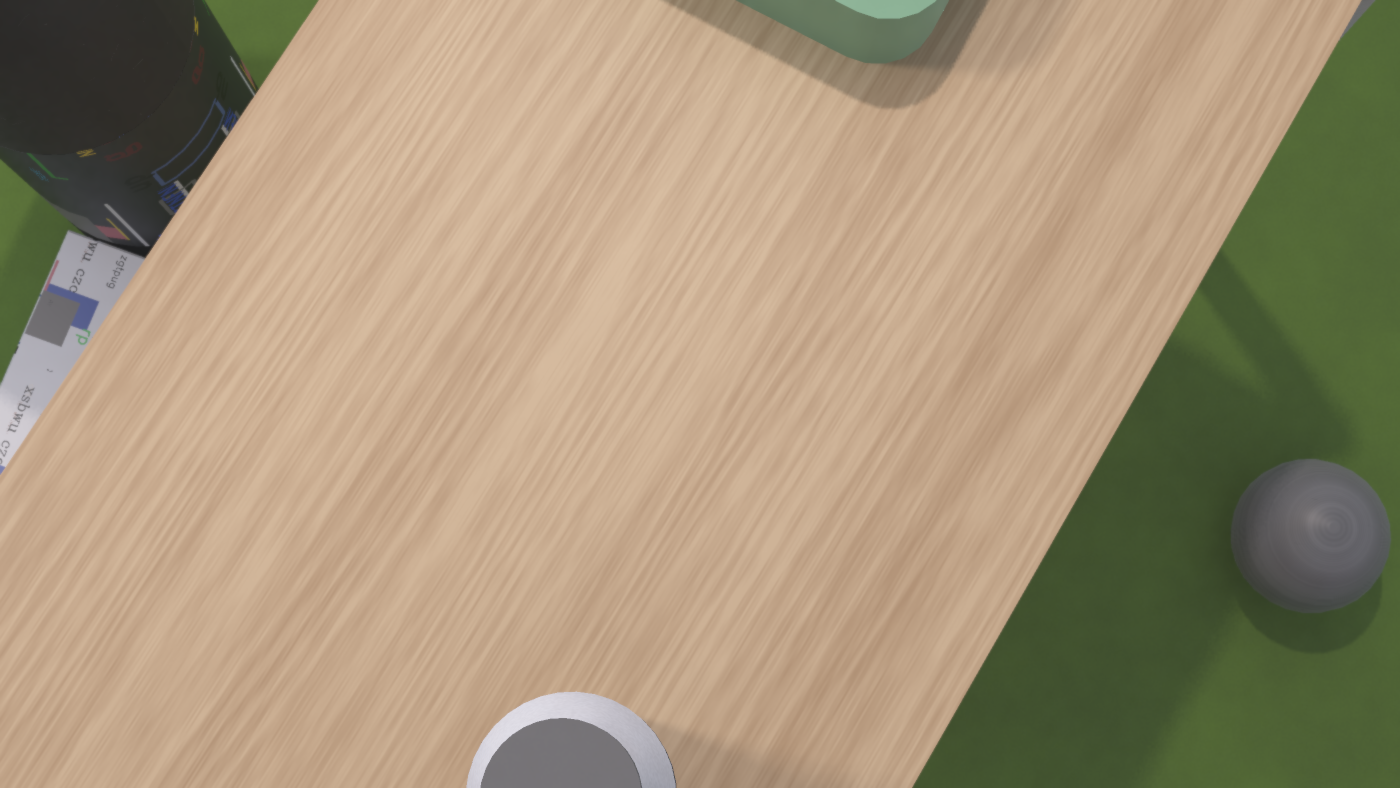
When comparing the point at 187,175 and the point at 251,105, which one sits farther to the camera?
the point at 187,175

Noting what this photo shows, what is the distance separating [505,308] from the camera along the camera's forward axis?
1.706ft

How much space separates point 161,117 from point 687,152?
0.717 ft

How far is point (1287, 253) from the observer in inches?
31.91

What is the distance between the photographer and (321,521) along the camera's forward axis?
510 mm

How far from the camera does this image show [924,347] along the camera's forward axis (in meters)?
0.519

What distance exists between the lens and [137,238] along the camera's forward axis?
0.754 metres

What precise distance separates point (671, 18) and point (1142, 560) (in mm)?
349

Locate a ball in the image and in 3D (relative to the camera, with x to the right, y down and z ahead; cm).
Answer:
(1310, 536), at (21.8, 5.1, 73.4)

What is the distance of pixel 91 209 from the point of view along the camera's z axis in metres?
0.716

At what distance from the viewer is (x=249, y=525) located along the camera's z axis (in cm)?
50.9

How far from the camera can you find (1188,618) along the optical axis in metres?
0.784

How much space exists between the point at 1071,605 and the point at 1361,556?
10.9 centimetres

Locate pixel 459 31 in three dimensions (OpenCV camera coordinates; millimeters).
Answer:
(-62, -94, 533)

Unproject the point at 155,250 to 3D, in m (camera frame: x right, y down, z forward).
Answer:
(-0.138, -0.036, 0.522)

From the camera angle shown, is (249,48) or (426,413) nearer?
(426,413)

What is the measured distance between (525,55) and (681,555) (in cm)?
13.6

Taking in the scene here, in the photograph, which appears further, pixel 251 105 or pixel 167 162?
pixel 167 162
